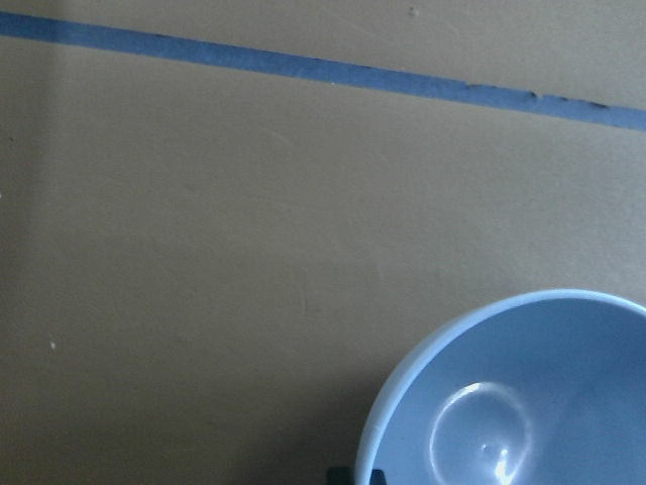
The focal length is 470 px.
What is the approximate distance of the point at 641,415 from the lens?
176 millimetres

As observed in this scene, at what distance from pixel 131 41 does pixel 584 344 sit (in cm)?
21.7

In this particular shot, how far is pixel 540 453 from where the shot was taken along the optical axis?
0.627 ft

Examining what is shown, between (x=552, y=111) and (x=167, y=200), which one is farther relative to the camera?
(x=552, y=111)

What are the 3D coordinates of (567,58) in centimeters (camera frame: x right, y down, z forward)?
(11.3, -8.6, 21.6)

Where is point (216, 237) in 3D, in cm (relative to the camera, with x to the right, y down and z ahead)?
(-4.4, -0.3, 19.3)

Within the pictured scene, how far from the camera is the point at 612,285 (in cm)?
21.2

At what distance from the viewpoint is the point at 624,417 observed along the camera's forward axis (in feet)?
0.587

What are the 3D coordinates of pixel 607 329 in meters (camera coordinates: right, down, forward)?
(0.105, 0.031, 0.174)

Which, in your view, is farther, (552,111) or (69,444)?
(552,111)

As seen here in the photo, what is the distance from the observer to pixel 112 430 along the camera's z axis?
0.605 ft

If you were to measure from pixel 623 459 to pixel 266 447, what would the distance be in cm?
13.9

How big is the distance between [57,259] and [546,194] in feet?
0.686

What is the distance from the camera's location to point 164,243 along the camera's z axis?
19.1 cm

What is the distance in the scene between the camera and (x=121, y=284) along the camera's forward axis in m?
0.188

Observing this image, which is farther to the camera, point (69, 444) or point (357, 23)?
point (357, 23)

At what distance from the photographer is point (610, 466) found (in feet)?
0.596

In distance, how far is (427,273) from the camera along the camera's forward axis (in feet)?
0.664

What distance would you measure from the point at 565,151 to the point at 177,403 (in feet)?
0.658

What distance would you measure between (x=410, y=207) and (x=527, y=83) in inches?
3.14

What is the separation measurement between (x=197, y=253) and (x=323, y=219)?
54mm
